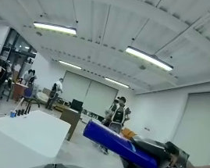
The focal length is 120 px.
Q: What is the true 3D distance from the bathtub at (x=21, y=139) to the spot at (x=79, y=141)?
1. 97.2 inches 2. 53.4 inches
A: 1
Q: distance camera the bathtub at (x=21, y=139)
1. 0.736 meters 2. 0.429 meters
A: 1
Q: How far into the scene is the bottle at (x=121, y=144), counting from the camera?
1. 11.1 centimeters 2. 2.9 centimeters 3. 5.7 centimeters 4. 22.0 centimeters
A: 4
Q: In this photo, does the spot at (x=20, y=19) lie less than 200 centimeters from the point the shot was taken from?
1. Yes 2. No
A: 2
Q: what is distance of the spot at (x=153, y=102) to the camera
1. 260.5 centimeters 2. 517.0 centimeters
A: 2
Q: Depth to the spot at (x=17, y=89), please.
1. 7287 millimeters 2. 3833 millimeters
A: 2
